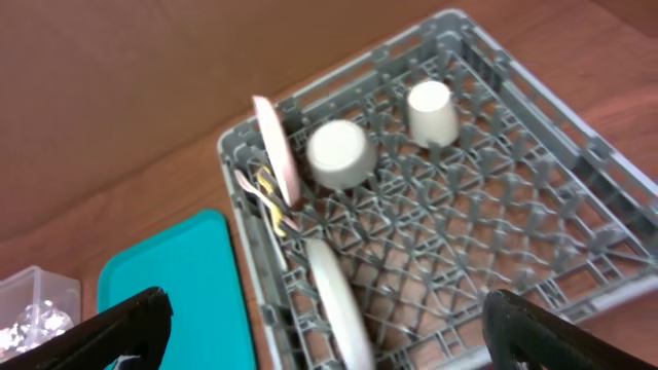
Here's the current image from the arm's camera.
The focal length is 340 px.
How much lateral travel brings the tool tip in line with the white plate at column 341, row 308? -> Maybe 1.4 cm to the right.
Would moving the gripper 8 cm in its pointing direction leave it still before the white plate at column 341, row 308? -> Yes.
